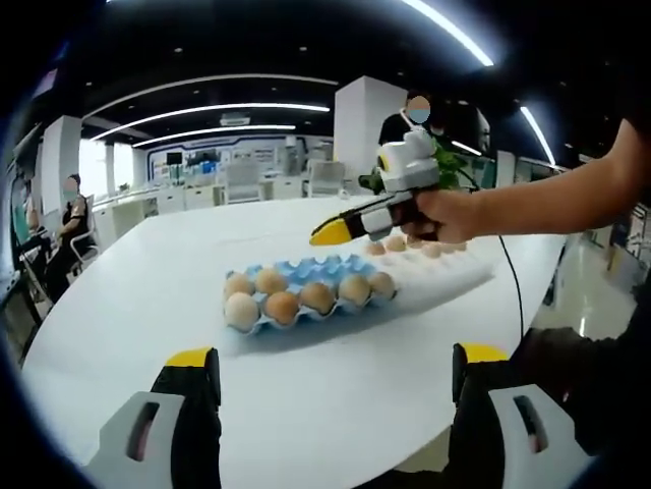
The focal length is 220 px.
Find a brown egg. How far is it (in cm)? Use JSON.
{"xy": [281, 306], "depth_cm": 22.9}
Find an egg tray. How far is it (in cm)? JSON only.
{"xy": [329, 272], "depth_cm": 34.4}
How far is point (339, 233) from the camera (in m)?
0.253
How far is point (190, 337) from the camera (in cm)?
21.8
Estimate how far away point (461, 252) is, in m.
0.433
